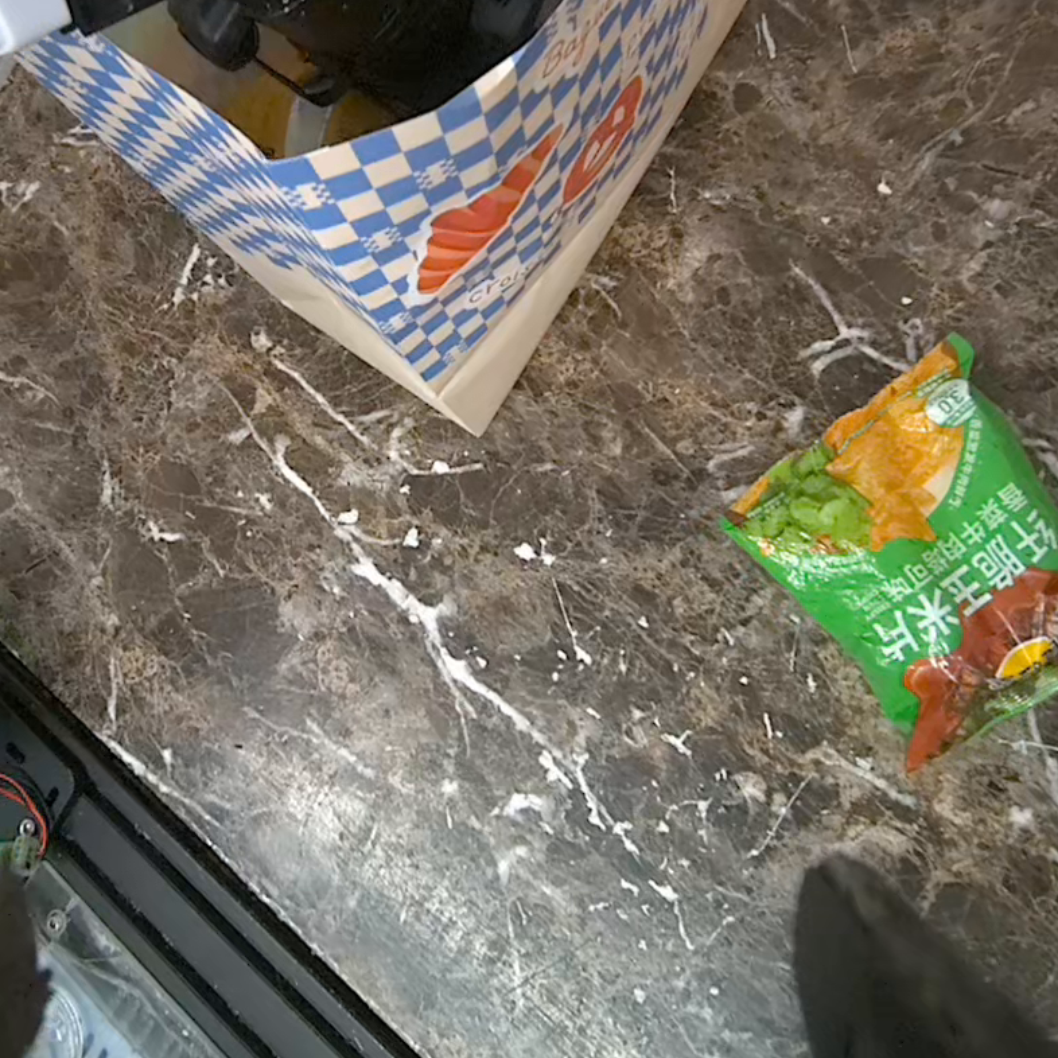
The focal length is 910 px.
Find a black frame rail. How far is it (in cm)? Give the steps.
Location: (319, 1054)
Opposite edges: (73, 885), (158, 799)
Size in the image = sqrt((158 - 73)^2 + (885 - 799)^2) = 121 px
Physical size: about 6.5 cm
Depth = focal length * physical size / size in the image = 910 * 6.5 / 121 = 48.9 cm
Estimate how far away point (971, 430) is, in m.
0.383
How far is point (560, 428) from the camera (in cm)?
48.3
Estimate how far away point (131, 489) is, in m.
0.555
